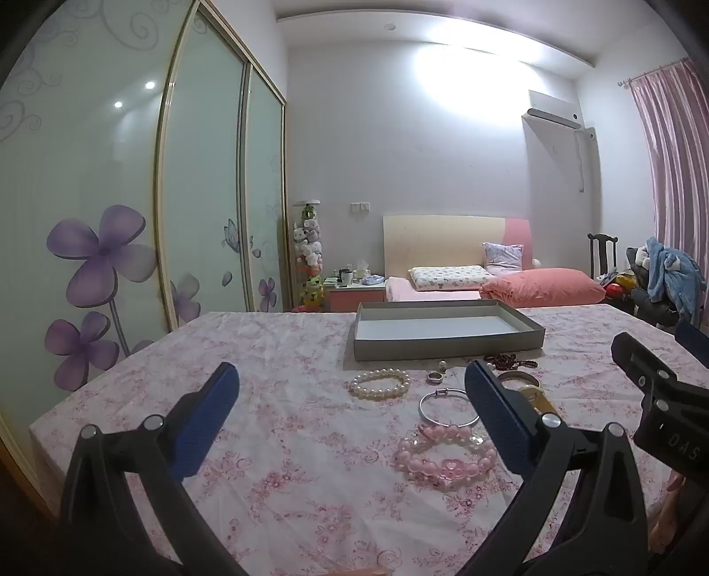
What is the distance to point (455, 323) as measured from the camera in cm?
53.5

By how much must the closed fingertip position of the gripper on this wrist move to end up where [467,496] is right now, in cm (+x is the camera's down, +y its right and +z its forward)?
(12.7, 8.9, 2.3)

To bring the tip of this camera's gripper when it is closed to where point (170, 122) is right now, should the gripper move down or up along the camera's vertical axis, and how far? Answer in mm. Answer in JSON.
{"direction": "up", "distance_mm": 740}

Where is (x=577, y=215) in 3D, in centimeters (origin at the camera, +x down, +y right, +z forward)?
(-83.2, 251.6, 221.5)

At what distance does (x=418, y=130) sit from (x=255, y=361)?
254.0cm

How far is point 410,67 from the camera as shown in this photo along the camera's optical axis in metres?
2.05

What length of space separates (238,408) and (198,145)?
4.285 ft

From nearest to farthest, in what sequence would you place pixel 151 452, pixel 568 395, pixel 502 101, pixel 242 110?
pixel 151 452
pixel 568 395
pixel 242 110
pixel 502 101

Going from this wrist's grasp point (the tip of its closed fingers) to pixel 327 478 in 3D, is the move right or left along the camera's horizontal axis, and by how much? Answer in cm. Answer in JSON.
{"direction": "left", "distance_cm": 2.2}

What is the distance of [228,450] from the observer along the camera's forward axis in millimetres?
210

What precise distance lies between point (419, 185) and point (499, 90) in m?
1.55

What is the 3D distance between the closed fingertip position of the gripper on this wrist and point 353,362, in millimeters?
282

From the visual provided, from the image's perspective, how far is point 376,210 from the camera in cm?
239.3

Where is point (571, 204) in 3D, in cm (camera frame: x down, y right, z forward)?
(-94.1, 242.8, 220.1)

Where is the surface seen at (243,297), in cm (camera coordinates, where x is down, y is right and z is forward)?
(5.5, -71.2, 165.7)

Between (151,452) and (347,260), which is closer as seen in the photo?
(151,452)

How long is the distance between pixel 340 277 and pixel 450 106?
2026 mm

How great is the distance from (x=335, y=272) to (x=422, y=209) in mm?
998

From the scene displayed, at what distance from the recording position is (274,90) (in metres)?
1.86

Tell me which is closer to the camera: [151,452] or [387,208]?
[151,452]

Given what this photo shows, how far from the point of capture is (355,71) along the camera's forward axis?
2.11m

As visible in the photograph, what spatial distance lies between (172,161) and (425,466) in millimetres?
1276

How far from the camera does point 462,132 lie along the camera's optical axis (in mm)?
2174

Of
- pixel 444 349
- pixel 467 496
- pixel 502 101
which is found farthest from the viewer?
pixel 502 101

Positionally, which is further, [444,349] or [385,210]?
[385,210]

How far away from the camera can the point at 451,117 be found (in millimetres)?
2151

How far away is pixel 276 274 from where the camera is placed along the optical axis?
7.261 ft
